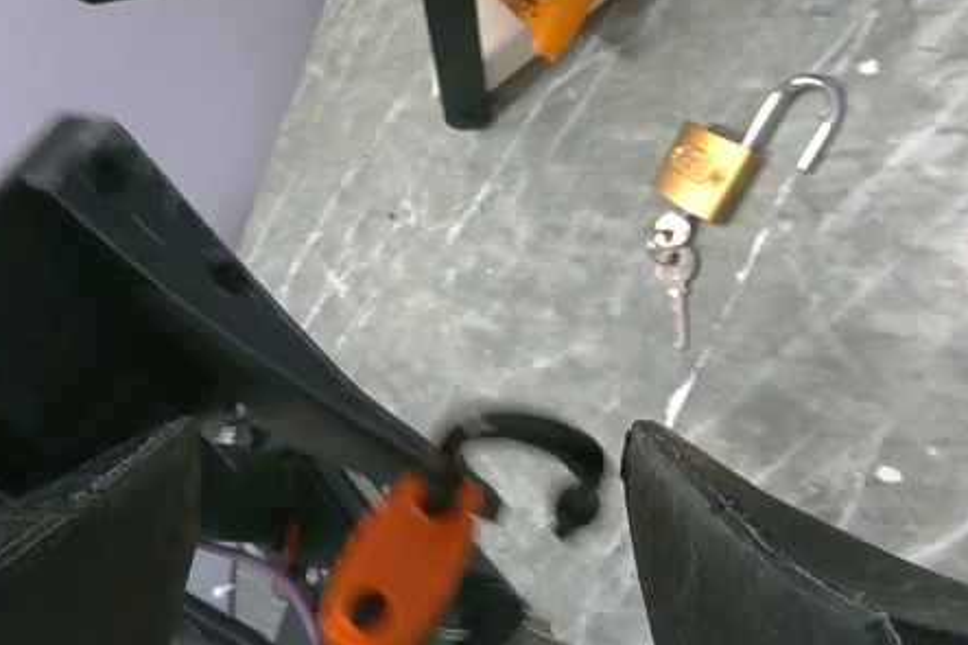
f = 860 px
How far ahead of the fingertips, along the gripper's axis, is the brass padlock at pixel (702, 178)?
Estimated 18.3 cm.
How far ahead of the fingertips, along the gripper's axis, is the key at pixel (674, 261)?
Estimated 16.8 cm.
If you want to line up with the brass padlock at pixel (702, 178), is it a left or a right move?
Easy: right.
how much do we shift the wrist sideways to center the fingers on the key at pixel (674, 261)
Just about 9.9 cm right.
